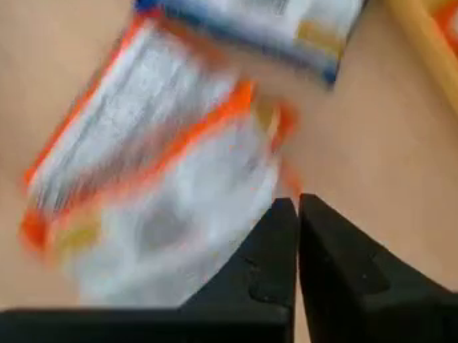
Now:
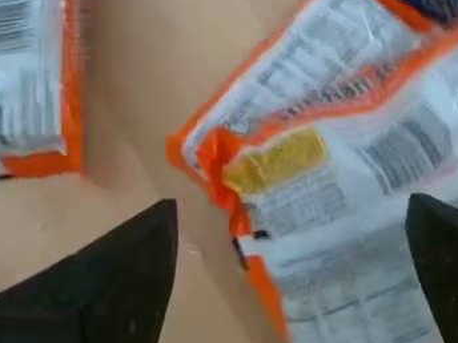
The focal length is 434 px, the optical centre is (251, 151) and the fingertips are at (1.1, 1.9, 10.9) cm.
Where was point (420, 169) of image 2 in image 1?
[169, 237]
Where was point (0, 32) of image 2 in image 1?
out of view
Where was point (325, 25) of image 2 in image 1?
[131, 79]
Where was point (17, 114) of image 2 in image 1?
out of view
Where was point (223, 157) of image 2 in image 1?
[39, 236]
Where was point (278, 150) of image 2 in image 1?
[73, 231]
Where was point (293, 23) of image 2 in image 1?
[106, 76]
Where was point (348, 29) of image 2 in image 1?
[149, 83]
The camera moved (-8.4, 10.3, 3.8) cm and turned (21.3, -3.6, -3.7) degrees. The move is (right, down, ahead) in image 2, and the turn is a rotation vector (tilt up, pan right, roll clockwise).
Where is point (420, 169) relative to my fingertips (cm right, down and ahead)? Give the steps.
Same point in image 1: (169, 237)
Lens distortion: small
With the camera's turn undone = (169, 237) rotated by (-21.3, 3.6, 3.7) degrees = (175, 419)
Shift in y = 419 − 169 = 250 px
Pixels from centre = 419 − 151 = 268 px
Depth = (focal length × move down − pixels from centre × move ahead) ÷ shift = (434 × 10.3 − 268 × 3.8) ÷ 250 = (4470.2 − 1018.4) ÷ 250 = 3451.8 ÷ 250 = 13.8 cm
Right of the camera = (x − centre x) × depth ÷ focal length = (420 − 251) × 13.8 ÷ 434 = 5.4 cm
Down from the camera = (y − centre y) × depth ÷ focal length = (169 − 151) × 13.8 ÷ 434 = 0.6 cm
From the fingertips = (right, down, depth) − fingertips = (5.4, 0.6, 13.8) − (1.1, 1.9, 10.9) = (4.3, -1.3, 2.9) cm
Between the fingers? no
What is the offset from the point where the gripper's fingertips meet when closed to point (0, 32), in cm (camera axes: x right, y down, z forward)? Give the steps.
Same point in image 1: out of view, so can't triangulate
Depth ≈ 20.0 cm
Right of the camera ≈ -11.7 cm
Down from the camera ≈ -5.6 cm
From the fingertips = (right, down, depth) − fingertips = (-11.7, -5.6, 20.0) − (1.1, 1.9, 10.9) = (-12.8, -7.5, 9.1) cm
Between the fingers? no
